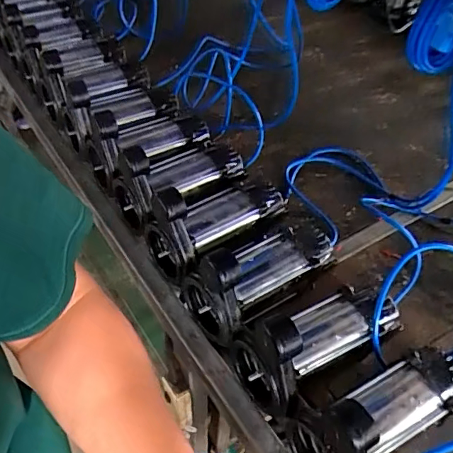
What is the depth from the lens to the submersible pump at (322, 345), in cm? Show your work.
Opposite edges: (254, 401), (391, 299)
True span parallel to the image plane ≈ 23.5 cm
Apparent span = √((391 − 254)² + (401 − 299)²) = 171 px
Focal length ≈ 480 px
Depth = focal length × true span ÷ apparent span = 480 × 23.5 ÷ 171 = 66.0 cm
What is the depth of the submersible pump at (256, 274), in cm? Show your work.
Opposite edges: (192, 317), (317, 225)
True span parallel to the image plane ≈ 23.8 cm
Apparent span = √((317 − 192)² + (317 − 225)²) = 155 px
Depth = focal length × true span ÷ apparent span = 480 × 23.8 ÷ 155 = 73.7 cm
